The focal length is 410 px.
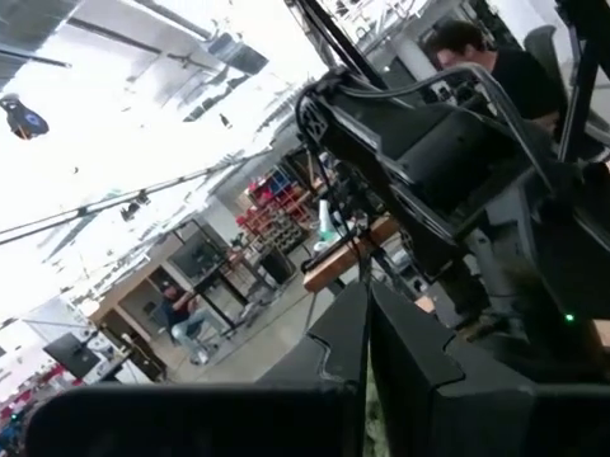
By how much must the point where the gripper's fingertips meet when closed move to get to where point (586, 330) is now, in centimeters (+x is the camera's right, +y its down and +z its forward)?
(14.3, 3.9, 11.4)

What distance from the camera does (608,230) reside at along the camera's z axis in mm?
186

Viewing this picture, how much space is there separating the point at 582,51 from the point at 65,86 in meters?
4.143

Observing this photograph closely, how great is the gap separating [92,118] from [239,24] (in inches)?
68.62

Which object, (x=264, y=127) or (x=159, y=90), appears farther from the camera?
(x=264, y=127)

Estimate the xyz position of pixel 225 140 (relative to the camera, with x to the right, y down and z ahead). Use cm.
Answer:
(-99.5, -112.1, 533.1)

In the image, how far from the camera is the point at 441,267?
25.06 inches

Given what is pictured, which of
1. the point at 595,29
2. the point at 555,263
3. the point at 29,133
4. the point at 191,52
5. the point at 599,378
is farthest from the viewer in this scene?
the point at 191,52

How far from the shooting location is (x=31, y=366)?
3865 mm

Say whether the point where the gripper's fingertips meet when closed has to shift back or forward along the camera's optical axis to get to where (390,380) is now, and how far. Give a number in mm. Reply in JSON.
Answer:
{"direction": "back", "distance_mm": 28}

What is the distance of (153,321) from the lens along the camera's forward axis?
520.0 centimetres

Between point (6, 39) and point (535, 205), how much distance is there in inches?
113.58

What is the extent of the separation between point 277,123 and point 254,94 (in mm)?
451

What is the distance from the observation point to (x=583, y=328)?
0.222 meters

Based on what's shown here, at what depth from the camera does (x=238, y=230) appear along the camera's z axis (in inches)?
220.14

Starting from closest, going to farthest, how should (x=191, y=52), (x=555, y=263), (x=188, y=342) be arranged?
1. (x=555, y=263)
2. (x=191, y=52)
3. (x=188, y=342)

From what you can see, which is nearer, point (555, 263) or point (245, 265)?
point (555, 263)

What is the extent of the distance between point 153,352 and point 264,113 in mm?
3224

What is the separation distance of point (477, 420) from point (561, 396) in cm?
1.3

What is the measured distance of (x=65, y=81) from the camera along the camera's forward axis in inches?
145.39

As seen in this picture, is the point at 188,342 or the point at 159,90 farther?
the point at 188,342

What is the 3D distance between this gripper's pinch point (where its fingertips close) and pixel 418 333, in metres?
0.035

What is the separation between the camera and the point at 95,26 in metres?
3.544

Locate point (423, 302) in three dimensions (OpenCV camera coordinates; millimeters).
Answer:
(234, 146, 792)

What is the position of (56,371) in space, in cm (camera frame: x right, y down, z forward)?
(-228.1, 132.1, 394.1)

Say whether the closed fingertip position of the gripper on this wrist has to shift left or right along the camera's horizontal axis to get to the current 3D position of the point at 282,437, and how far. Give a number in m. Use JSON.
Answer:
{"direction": "left", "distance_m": 0.021}

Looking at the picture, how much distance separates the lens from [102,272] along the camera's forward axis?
499.8 centimetres
